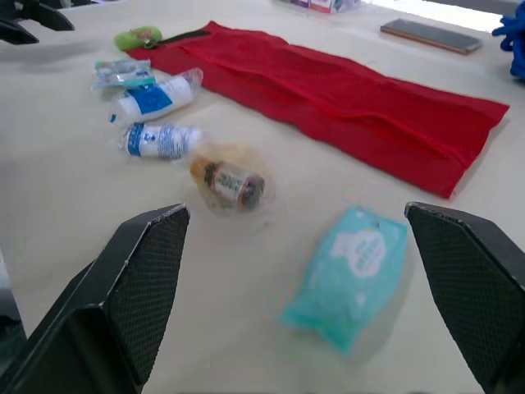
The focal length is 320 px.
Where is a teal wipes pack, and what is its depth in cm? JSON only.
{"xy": [354, 271], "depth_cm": 17.5}
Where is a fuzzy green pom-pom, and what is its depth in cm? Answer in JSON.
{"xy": [146, 36], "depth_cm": 48.7}
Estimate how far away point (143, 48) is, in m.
0.485
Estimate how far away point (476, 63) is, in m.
0.452
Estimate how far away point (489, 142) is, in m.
0.307
